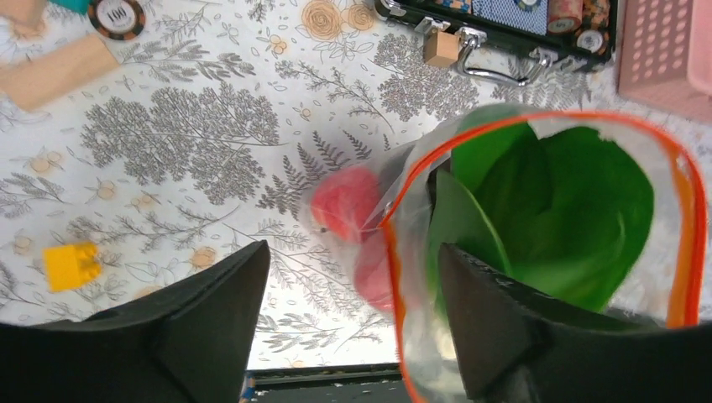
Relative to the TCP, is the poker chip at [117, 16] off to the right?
No
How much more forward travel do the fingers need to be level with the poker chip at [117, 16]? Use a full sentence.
In the gripper's forward direction, the gap from the tips to the poker chip at [117, 16] measures 0.223m.
